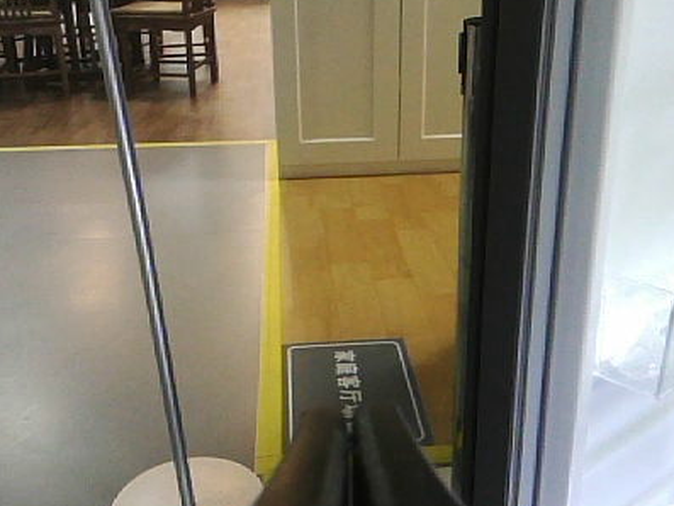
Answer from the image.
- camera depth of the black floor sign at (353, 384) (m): 1.93
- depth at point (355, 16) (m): 3.11
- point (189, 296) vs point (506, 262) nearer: point (506, 262)
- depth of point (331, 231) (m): 2.80
